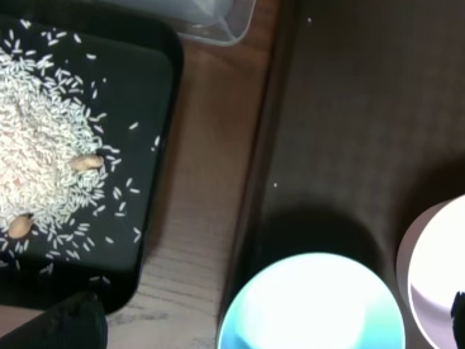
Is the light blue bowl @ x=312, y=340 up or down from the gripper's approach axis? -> It's down.
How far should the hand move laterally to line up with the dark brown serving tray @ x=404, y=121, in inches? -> It comes to 4 in to the right.
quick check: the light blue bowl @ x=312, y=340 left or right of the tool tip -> Looks like right.
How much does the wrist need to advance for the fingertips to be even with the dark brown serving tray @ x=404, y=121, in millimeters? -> 230 mm in the pointing direction.
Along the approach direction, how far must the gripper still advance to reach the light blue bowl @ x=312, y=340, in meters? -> That'd be 0.14 m.
